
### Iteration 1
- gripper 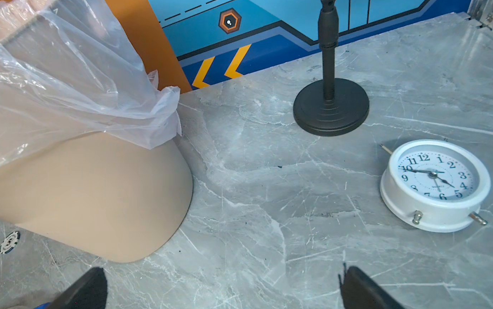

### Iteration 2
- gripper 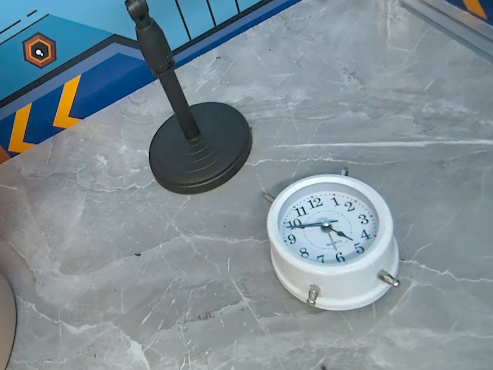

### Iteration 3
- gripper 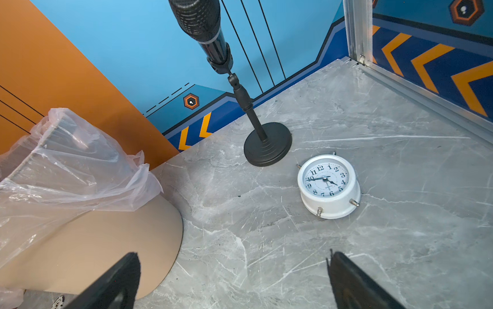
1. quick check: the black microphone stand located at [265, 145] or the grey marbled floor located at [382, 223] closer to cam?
grey marbled floor
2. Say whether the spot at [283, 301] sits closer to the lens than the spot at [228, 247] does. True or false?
True
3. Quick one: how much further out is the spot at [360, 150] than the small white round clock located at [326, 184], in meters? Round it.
0.05
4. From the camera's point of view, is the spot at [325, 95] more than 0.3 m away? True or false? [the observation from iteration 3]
True
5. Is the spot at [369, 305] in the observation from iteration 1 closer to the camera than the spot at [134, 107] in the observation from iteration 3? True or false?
True
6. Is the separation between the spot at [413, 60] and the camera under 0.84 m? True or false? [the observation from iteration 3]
True
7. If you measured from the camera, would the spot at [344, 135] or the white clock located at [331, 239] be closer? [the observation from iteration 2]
white clock located at [331, 239]
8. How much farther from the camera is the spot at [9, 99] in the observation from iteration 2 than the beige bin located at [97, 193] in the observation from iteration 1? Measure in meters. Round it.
0.25
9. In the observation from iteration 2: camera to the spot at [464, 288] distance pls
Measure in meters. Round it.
0.32
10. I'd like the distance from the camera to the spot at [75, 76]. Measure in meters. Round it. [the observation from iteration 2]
0.51
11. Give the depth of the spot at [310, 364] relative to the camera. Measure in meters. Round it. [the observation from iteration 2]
0.31
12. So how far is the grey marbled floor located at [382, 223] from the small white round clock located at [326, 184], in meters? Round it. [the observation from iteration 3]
0.08
